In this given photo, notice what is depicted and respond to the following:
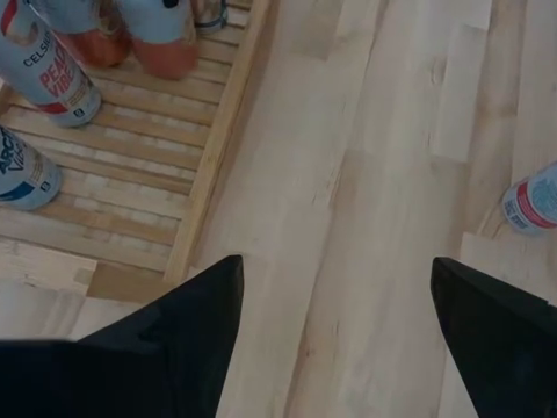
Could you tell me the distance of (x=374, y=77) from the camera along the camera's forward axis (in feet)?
1.421

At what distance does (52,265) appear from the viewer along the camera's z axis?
0.676 feet

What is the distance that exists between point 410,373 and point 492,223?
0.178 meters

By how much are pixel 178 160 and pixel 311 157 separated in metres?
0.140

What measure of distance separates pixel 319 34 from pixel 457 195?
0.251 meters

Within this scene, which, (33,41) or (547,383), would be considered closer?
(547,383)

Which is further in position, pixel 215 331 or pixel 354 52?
pixel 354 52

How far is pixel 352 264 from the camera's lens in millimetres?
371

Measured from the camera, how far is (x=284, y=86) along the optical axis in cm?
43.1

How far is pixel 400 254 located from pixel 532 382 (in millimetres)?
319

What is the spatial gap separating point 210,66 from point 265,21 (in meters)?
0.086

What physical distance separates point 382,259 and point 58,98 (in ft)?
1.130

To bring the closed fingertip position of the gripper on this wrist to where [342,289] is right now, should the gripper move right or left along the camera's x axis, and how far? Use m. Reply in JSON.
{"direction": "right", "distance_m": 0.044}

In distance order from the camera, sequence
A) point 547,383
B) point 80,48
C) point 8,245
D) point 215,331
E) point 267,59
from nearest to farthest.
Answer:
point 547,383
point 215,331
point 8,245
point 80,48
point 267,59

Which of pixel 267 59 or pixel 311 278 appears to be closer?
pixel 311 278

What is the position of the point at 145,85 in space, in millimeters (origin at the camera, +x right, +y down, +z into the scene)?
(-145, -136, 429)

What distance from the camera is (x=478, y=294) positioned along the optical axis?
0.079 metres

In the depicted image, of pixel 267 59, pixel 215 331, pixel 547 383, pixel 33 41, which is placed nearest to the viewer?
pixel 547 383

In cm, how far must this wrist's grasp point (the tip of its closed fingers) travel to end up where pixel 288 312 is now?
26.3

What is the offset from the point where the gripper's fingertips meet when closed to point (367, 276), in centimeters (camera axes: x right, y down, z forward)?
(6.9, 4.7, 25.9)

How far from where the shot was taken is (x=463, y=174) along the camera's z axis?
0.397m

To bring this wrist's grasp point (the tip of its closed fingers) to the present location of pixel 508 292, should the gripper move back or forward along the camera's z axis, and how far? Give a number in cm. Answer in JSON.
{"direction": "back", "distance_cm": 3.0}

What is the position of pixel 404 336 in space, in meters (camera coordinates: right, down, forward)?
(0.121, 0.122, 0.350)

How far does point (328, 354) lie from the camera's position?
1.137 feet

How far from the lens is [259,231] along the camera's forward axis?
1.252ft

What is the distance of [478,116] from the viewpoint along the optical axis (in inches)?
16.42

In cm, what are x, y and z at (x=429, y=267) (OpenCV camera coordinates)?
(15.4, 6.0, 36.8)
